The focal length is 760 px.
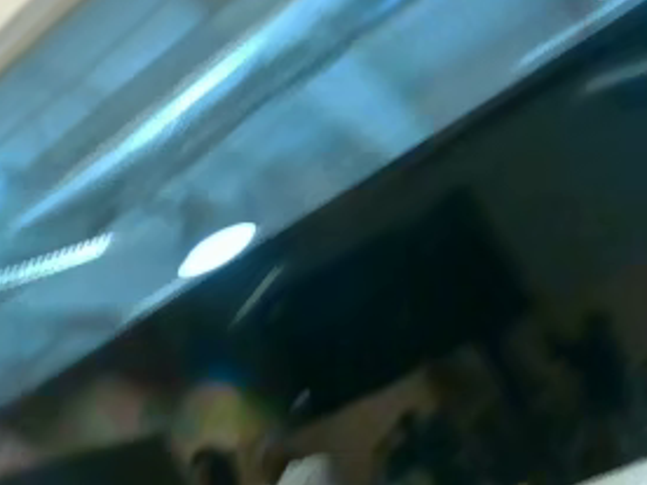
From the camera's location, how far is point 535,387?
936 millimetres

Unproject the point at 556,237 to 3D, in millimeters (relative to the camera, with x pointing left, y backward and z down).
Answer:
(-264, -961, -2)

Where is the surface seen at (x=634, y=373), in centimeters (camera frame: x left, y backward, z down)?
(-32.7, -89.2, 14.4)

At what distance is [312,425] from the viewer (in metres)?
1.080

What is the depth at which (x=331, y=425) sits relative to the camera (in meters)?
1.062

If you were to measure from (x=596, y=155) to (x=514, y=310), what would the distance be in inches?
7.70

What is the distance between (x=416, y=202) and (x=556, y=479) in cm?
39.1

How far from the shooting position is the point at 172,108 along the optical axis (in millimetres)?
1776

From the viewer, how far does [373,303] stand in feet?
3.560

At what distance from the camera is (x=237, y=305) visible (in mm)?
1249

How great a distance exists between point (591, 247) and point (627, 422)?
19.8cm

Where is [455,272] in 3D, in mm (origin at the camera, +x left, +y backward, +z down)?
(-162, -1022, 41)

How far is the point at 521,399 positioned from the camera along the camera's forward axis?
0.940 metres

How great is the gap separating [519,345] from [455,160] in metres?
0.254

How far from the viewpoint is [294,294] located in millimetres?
1178

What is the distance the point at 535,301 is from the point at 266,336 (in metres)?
0.410

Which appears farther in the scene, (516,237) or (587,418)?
(516,237)

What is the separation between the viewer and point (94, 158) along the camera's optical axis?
1.901 m

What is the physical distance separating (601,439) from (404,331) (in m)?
0.266
